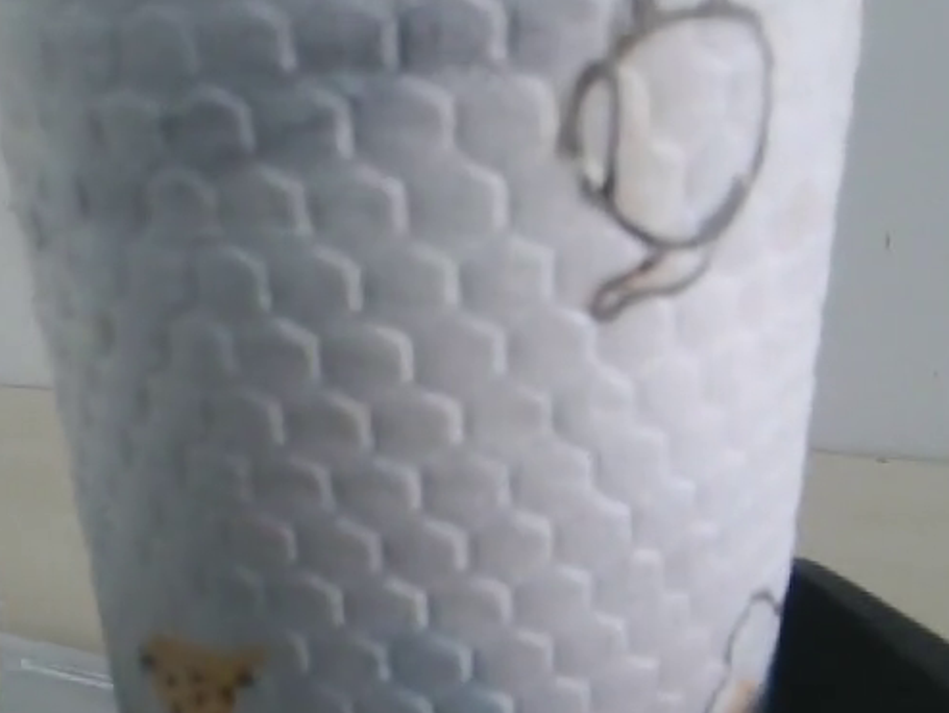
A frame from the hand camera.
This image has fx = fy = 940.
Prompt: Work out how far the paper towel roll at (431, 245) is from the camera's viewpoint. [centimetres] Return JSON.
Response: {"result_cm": 6.7}

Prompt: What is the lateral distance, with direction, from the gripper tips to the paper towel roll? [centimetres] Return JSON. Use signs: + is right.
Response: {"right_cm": 0.3}

